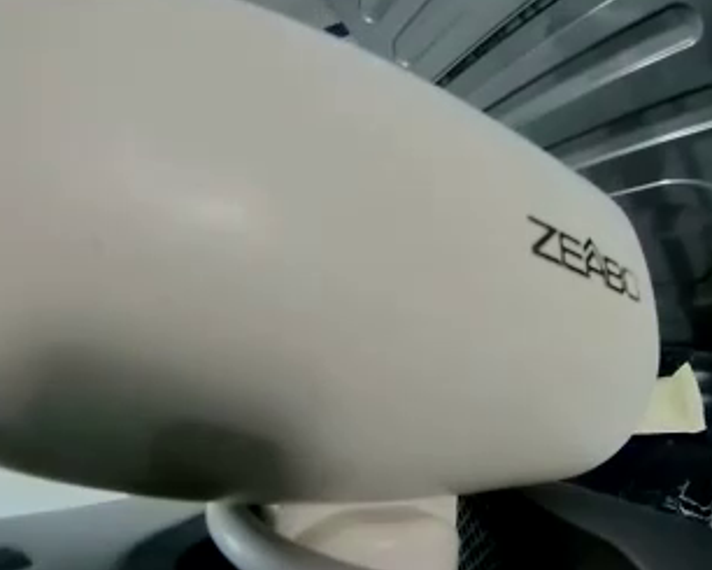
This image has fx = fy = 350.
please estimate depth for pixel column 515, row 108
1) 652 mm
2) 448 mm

2

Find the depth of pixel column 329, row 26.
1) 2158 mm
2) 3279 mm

1

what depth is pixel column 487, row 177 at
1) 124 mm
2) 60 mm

2

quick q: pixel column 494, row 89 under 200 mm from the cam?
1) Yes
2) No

2

